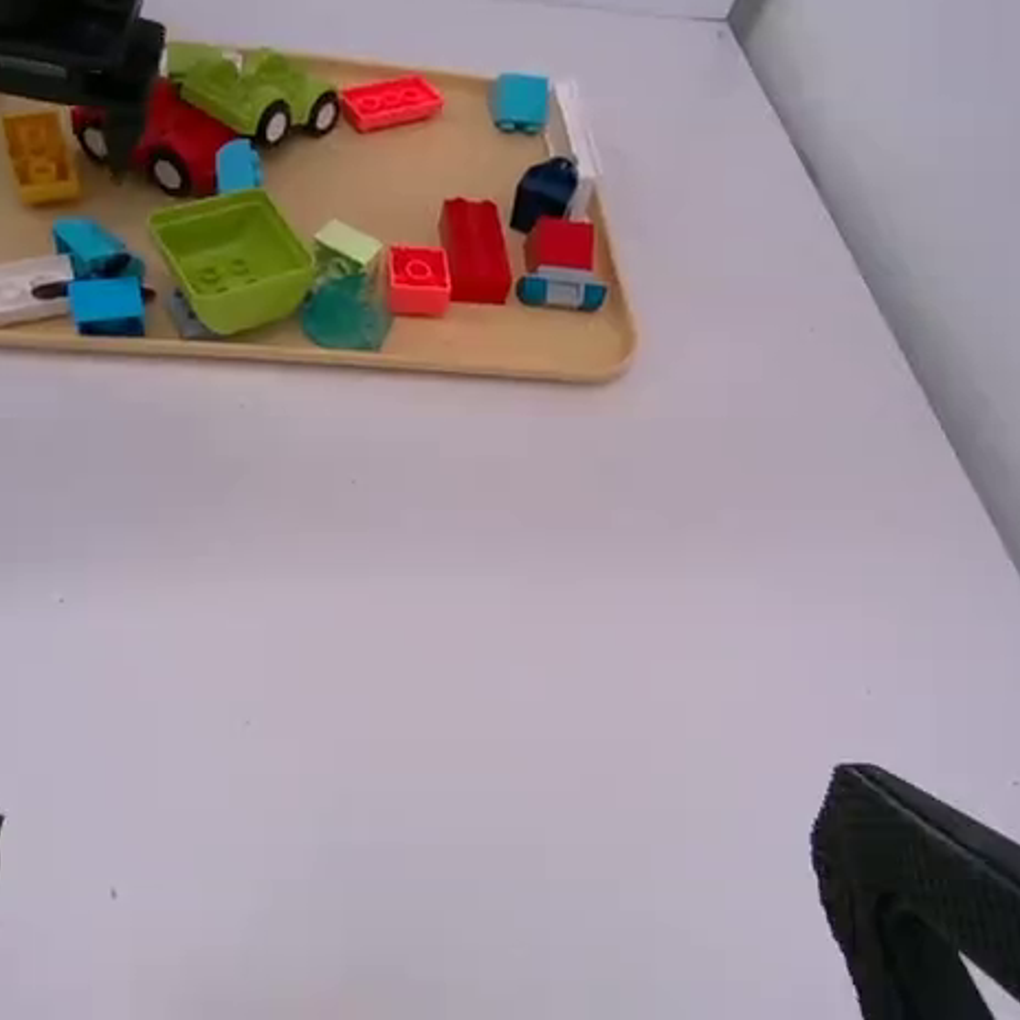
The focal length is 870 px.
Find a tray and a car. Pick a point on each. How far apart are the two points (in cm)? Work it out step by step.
Tray: at (387, 183), depth ≈ 52.8 cm
Car: at (260, 97), depth ≈ 49.0 cm
Gap across the image ≈ 8.0 cm
Depth gap = 52.8 − 49.0 = 3.8 cm
Total distance = √(gap across the image² + depth gap²) = √(8.0² + 3.8²) = 8.9 cm
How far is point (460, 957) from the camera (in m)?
0.305
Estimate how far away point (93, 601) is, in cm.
35.6
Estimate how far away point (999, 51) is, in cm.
49.3
